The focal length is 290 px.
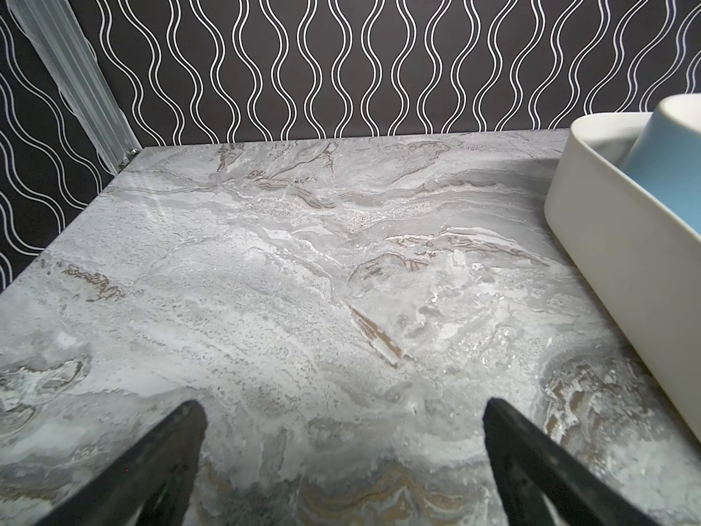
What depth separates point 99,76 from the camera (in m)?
0.370

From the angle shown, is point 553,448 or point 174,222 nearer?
point 553,448

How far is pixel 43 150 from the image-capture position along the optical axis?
330 mm

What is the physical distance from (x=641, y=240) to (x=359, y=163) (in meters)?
0.262

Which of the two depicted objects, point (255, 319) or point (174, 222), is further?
point (174, 222)

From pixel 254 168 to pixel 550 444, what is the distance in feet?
1.165

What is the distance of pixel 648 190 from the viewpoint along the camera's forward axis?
17.8 centimetres

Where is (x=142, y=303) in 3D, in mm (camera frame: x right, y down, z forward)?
(-156, 28, 219)

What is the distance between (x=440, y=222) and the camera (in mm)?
276

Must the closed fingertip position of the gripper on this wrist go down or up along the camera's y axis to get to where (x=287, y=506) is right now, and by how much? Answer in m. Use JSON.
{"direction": "down", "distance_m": 0.059}

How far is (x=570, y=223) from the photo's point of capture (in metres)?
0.228

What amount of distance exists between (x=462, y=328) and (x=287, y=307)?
12.3 cm

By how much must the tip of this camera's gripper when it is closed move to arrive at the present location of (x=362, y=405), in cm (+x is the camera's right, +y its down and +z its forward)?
(0.9, 2.9, 7.3)

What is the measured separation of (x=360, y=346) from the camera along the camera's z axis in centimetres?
19.4

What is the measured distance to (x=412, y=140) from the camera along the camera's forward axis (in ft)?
1.289

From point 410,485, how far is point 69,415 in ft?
0.624

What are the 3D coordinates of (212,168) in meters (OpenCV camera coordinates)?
(-0.170, -0.109, 0.353)

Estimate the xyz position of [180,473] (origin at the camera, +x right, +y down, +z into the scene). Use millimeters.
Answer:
(-51, 59, 91)

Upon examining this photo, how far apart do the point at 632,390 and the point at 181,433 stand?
0.743ft

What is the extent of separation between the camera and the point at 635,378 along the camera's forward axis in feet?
0.582

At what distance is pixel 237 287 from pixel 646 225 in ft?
0.856

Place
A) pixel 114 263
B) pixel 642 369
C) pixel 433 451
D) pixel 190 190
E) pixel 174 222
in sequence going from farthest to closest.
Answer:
pixel 190 190 > pixel 174 222 > pixel 114 263 > pixel 642 369 > pixel 433 451

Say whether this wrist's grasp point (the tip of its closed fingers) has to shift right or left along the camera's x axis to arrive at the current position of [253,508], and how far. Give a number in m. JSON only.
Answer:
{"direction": "left", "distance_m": 0.042}

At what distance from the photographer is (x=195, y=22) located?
1.137ft

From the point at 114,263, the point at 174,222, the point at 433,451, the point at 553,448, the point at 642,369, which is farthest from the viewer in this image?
the point at 174,222

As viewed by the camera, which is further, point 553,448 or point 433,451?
point 433,451

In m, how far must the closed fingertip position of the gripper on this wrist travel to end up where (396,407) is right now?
0.083
